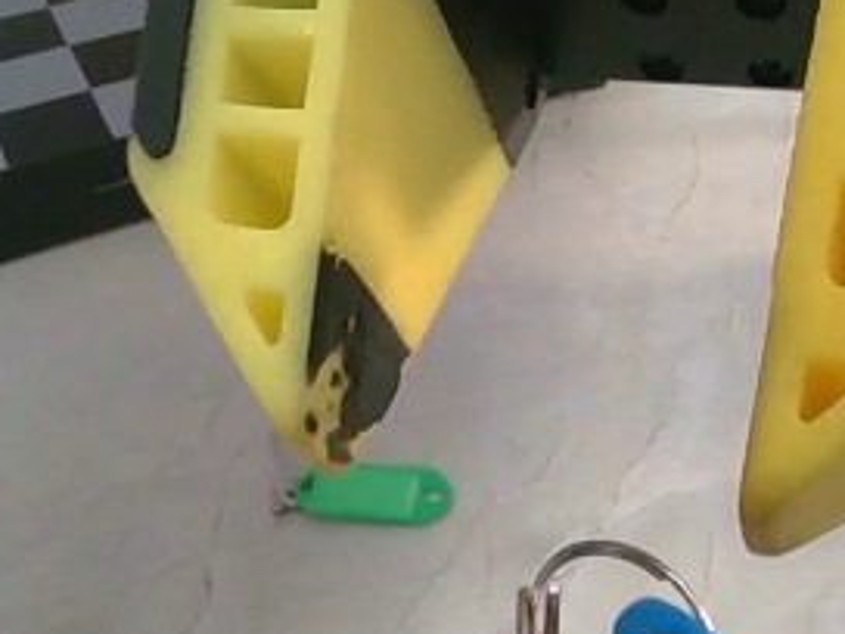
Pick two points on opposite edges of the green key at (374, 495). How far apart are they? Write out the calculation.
Real span ≈ 5.4 cm
Opposite edges: (281, 495), (455, 495)
Span in the image = 455 - 281 = 174 px
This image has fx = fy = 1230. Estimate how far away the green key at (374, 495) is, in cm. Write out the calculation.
Distance = focal length × real span / span in the image = 1230 × 5.4 / 174 = 38.2 cm
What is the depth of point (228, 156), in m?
0.131
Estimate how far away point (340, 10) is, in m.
0.126
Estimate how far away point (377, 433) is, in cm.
40.2
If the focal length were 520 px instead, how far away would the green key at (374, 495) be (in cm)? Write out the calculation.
Distance = focal length × real span / span in the image = 520 × 5.4 / 174 = 16.1 cm
